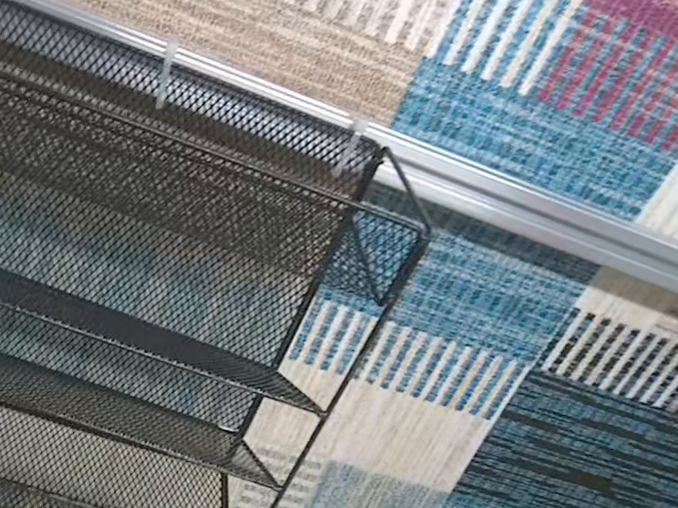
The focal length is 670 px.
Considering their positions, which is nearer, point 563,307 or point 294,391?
point 294,391

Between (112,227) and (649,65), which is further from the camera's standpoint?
(649,65)

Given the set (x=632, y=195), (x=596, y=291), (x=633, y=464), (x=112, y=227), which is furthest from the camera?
(x=633, y=464)

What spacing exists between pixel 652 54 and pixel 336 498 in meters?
0.427

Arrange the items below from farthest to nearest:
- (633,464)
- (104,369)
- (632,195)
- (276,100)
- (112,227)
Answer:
(633,464)
(632,195)
(104,369)
(112,227)
(276,100)

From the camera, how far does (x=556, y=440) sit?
68.8 cm

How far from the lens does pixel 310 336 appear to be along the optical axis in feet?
1.930

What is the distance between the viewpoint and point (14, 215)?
464mm

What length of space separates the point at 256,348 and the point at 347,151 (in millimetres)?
183

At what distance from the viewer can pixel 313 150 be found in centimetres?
47.0

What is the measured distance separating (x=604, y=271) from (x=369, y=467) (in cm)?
25.6

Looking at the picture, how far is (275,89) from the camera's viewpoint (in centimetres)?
45.7

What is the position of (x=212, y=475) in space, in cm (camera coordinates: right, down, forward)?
(-11.3, 18.1, 56.5)

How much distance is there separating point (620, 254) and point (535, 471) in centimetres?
24.4

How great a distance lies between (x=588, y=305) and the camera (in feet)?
2.063

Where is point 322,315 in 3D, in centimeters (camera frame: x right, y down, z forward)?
(-2.1, 5.0, 58.2)

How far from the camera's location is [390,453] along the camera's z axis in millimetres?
655

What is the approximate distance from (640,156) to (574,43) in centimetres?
10.3

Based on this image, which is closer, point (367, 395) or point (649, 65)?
point (649, 65)

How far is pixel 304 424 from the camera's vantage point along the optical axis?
62.2cm

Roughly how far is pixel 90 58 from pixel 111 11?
4.4cm

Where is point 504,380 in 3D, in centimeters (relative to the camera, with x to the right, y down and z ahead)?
(13.8, 10.9, 64.7)

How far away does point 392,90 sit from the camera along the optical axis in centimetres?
51.0
